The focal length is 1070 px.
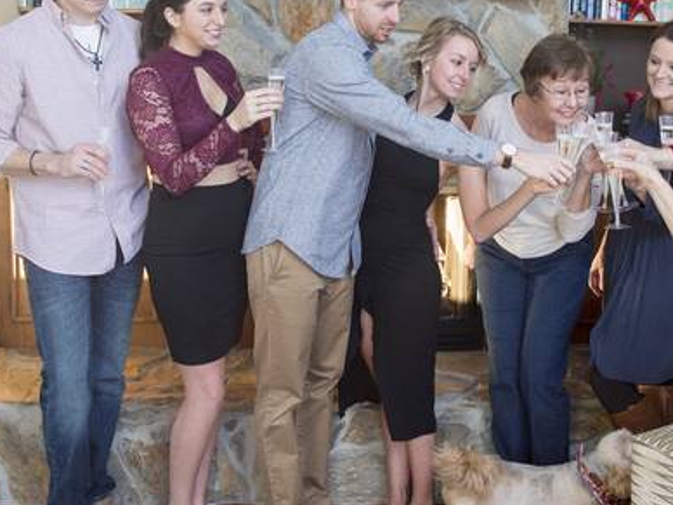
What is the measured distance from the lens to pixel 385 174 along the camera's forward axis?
2.60 meters

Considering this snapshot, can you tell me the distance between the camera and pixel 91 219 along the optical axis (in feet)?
8.29

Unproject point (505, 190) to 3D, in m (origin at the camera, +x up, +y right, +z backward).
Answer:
(0.15, 0.42, -2.62)

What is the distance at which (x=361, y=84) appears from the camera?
91.1 inches

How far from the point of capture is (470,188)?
261 centimetres

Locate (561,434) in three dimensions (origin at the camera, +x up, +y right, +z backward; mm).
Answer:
(-464, 575, -2734)

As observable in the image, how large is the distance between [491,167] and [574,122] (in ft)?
0.72

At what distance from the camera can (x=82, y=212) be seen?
2522 millimetres

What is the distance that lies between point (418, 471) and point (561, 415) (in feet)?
1.31

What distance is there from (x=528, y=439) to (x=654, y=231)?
635mm

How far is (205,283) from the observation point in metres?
2.56

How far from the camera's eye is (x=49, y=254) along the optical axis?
2517 millimetres

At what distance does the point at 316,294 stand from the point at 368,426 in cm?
69

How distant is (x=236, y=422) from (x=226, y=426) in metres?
0.03

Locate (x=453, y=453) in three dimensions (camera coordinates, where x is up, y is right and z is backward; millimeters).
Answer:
(-465, 274, -2508)

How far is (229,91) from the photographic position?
262 cm

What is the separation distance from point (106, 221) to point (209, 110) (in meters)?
0.35

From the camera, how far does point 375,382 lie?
304 centimetres
